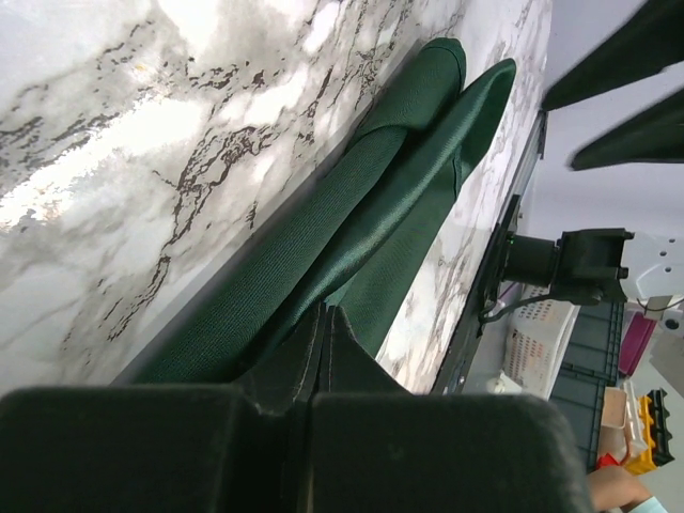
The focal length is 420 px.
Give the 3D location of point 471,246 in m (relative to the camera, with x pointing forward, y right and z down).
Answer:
(0.407, 0.124, -0.015)

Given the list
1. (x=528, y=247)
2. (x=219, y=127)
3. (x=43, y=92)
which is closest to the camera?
(x=43, y=92)

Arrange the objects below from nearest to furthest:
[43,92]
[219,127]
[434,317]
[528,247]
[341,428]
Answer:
[341,428] < [43,92] < [219,127] < [434,317] < [528,247]

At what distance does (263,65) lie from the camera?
110 mm

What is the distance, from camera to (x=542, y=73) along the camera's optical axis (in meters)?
0.611

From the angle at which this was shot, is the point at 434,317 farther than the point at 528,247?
No

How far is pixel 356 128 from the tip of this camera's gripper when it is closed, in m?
0.072

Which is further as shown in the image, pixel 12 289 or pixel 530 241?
pixel 530 241

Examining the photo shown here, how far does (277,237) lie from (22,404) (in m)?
0.092

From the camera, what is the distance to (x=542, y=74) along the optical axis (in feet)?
2.003

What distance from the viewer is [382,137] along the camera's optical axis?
0.156 metres

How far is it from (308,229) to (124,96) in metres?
0.063

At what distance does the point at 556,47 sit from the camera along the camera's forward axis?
0.611 meters

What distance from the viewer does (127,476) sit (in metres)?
0.030

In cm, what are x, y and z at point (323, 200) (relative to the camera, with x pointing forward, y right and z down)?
(13.5, -0.7, -2.0)

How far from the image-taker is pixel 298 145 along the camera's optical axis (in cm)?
13.1

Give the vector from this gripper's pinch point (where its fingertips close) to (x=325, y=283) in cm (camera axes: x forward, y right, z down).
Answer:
(-1.0, 0.0, -1.1)

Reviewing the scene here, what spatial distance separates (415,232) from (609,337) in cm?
267.4

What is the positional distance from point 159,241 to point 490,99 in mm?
168

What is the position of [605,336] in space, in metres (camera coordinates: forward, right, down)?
(2.391, 1.503, 0.430)

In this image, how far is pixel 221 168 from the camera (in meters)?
0.105

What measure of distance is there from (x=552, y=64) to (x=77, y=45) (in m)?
0.715

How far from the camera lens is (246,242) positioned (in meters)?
0.119

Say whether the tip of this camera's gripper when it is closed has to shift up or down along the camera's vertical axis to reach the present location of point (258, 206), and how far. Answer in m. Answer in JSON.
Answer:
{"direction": "up", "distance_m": 0.034}

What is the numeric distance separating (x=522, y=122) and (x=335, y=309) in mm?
494

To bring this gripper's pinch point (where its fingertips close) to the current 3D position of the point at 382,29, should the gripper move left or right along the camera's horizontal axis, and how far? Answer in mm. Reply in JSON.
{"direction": "right", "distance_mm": 21}

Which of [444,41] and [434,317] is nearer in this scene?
[444,41]
